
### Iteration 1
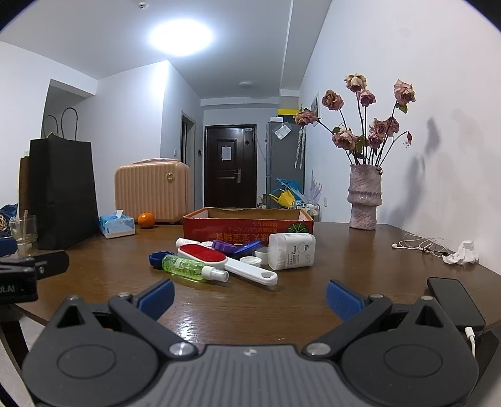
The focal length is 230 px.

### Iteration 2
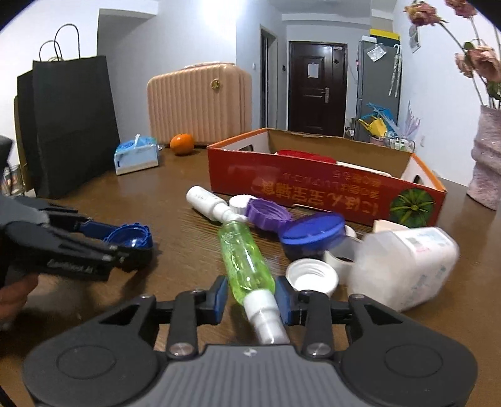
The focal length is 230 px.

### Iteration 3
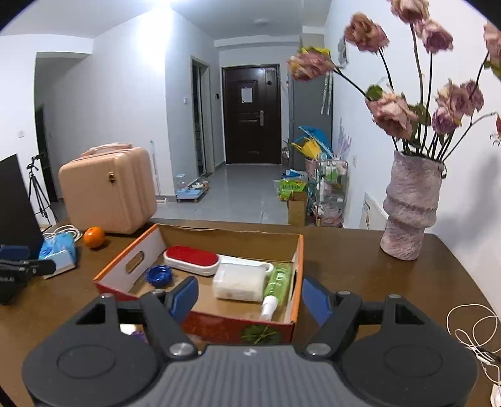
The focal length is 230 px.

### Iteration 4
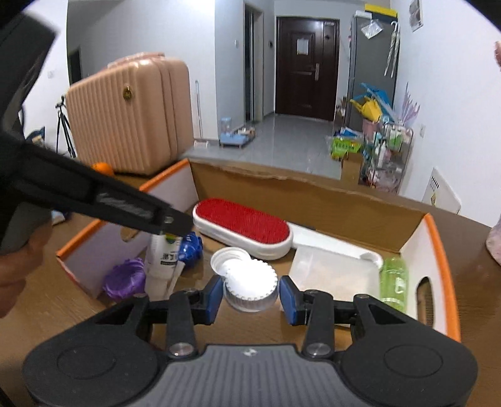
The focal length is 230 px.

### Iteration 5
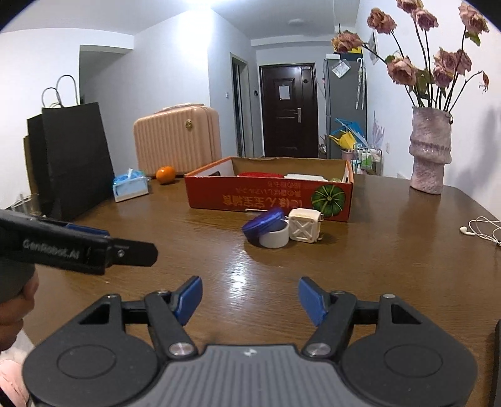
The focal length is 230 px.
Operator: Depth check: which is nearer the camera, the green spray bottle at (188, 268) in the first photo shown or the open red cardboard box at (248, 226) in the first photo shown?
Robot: the green spray bottle
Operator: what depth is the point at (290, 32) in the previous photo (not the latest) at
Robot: 126.2 inches
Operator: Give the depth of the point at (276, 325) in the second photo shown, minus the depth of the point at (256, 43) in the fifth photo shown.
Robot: -141.4 inches
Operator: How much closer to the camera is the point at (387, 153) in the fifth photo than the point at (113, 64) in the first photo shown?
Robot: 28.2 inches
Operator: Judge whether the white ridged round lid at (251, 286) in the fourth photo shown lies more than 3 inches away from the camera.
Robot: yep
